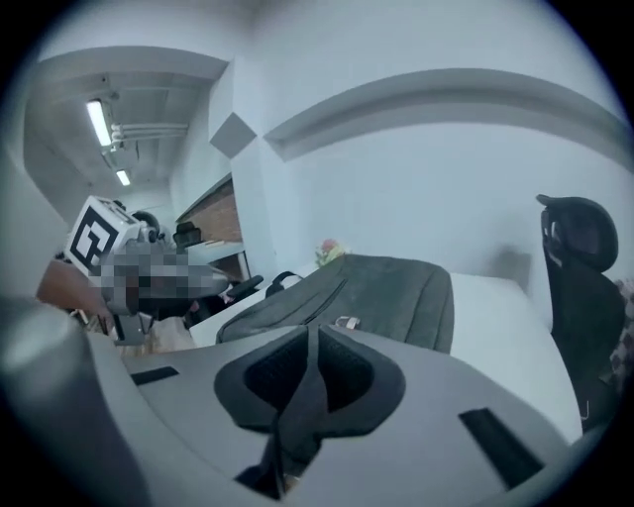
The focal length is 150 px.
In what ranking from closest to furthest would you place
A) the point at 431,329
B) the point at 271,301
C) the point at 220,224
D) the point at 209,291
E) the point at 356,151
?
1. the point at 209,291
2. the point at 431,329
3. the point at 271,301
4. the point at 356,151
5. the point at 220,224

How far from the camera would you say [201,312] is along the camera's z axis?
661 millimetres

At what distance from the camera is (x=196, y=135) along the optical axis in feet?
4.703

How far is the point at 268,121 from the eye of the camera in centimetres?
68.2

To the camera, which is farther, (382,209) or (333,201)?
(333,201)

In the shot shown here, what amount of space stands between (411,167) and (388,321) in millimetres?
634

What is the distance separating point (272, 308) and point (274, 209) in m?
0.748

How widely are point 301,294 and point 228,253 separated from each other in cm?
128.7

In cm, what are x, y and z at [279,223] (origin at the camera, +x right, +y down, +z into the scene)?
(-22.1, -18.3, 92.7)

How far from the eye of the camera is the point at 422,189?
20.94 inches

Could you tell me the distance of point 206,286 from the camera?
0.490 feet

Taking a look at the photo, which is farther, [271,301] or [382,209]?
[382,209]

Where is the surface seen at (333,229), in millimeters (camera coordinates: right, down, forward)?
(105, -131, 844)

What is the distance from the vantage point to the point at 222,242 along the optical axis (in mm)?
1580

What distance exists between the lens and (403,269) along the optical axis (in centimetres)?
32.0

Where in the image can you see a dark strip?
(296, 417)

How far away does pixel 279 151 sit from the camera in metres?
0.860

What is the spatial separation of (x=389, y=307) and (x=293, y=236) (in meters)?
0.840
